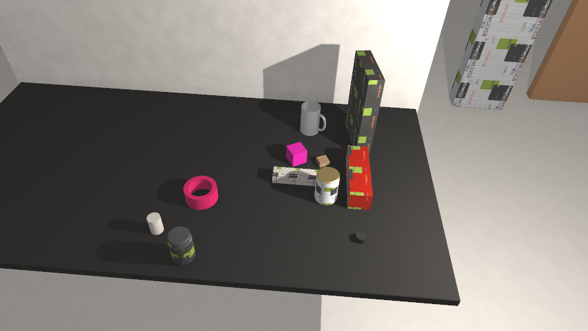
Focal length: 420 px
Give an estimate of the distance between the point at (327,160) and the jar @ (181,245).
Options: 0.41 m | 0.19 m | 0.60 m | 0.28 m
0.60 m
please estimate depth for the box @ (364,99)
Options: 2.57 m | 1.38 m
1.38 m
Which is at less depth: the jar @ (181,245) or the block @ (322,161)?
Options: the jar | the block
the jar
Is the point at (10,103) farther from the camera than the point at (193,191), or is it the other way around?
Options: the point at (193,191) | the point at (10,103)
the point at (10,103)
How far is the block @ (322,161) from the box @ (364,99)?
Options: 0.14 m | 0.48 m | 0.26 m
0.26 m
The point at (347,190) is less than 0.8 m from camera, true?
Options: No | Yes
No
